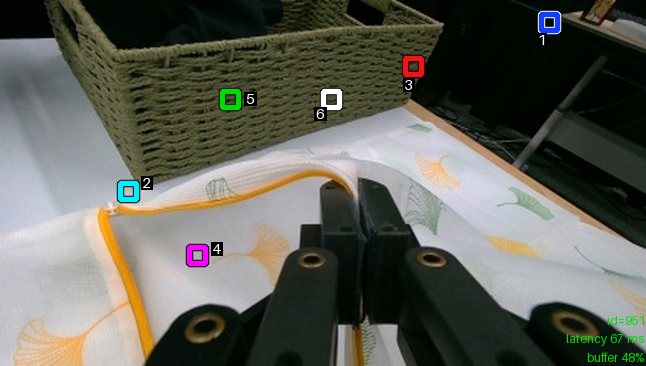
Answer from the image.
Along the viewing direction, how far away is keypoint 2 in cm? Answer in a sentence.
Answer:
I'd estimate 27.5 cm.
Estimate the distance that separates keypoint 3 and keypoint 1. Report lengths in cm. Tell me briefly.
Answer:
Looks like 80.3 cm.
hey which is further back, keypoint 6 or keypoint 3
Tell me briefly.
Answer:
keypoint 3
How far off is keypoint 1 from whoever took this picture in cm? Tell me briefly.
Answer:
94.9 cm or so.
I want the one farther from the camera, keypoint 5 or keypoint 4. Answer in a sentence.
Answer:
It would be keypoint 5.
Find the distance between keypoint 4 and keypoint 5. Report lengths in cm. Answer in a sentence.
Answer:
The distance is about 13.0 cm.
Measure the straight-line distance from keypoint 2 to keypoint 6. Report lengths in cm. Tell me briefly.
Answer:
Best guess: 22.1 cm.
